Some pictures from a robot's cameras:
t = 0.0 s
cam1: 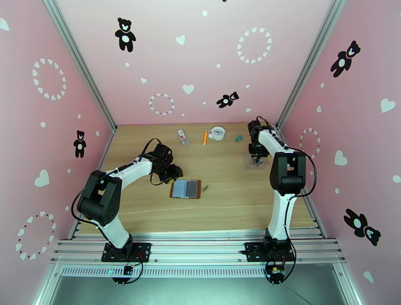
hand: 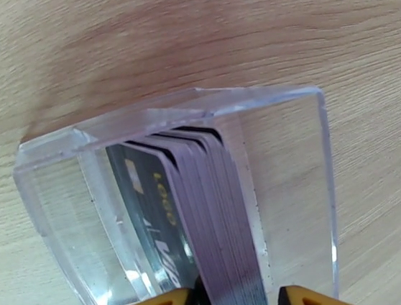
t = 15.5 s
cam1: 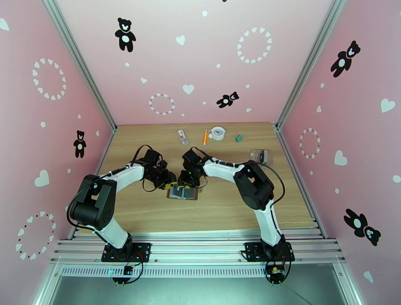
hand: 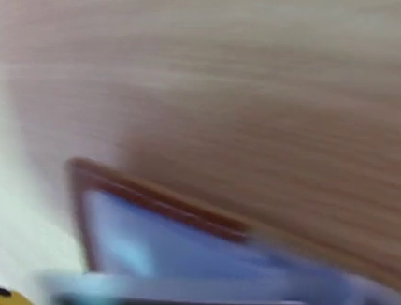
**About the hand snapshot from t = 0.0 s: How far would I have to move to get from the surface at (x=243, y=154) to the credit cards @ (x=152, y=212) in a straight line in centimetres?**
About 6.6 cm, straight-line.

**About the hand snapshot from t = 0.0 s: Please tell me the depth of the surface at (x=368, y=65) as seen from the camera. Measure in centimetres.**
It's 15.5 cm away.

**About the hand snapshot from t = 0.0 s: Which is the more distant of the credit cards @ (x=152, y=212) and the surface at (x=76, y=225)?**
That's the surface at (x=76, y=225).

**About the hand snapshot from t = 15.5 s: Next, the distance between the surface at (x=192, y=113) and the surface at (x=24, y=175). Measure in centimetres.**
Somewhere around 11.4 cm.

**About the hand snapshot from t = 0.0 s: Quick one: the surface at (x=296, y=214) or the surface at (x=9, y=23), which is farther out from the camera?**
The surface at (x=296, y=214) is the farther one.

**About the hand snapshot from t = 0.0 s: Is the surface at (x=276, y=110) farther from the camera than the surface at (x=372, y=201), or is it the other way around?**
Probably the surface at (x=372, y=201).

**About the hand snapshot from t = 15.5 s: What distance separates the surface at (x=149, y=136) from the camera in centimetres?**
10.2 cm, roughly.

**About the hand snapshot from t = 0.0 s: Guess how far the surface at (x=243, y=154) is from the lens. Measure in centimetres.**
That's 15.0 cm.

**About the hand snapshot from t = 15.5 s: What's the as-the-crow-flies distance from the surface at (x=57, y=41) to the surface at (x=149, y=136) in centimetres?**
approx 5.0 cm

